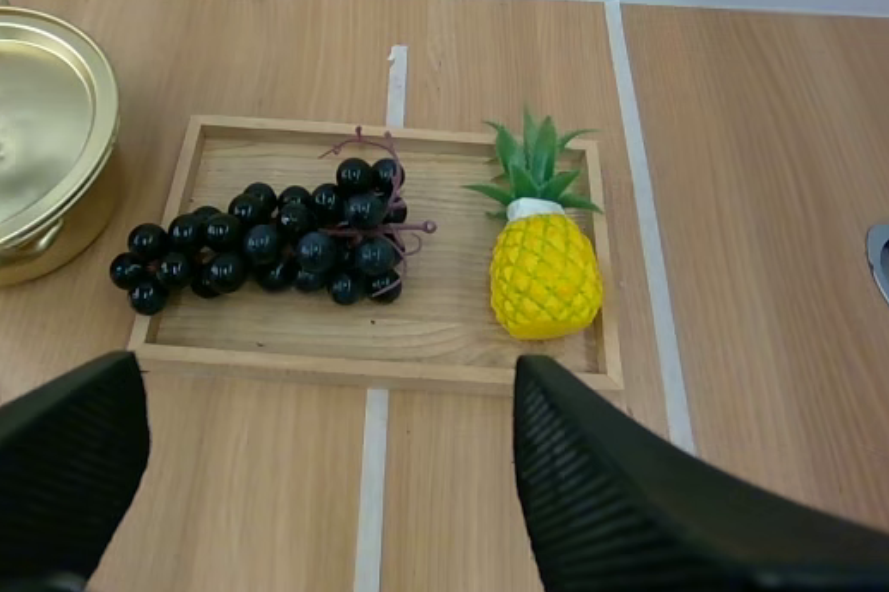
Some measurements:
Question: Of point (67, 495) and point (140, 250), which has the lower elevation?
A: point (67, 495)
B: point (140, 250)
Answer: B

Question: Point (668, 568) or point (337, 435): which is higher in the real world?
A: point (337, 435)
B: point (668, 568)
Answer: B

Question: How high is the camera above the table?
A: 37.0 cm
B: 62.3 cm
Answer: A

